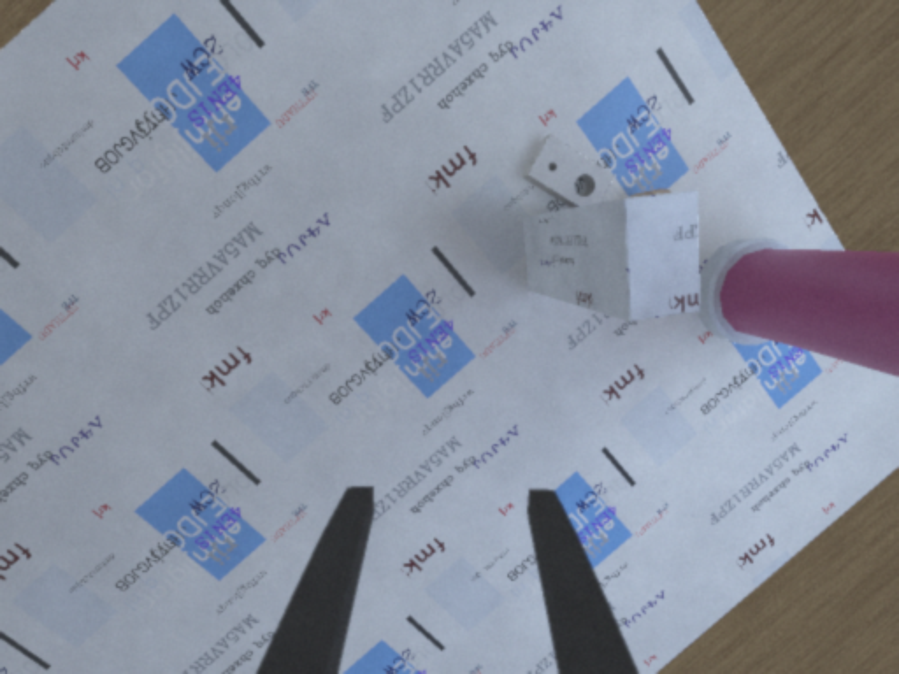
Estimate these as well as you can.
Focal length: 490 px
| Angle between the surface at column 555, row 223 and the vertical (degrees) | 0 |
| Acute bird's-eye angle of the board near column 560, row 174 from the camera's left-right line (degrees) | 29 |
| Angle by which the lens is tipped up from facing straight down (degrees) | 13 |
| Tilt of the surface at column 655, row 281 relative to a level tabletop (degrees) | 0 |
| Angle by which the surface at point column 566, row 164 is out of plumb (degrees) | 89 |
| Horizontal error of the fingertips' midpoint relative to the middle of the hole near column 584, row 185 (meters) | 0.18 |
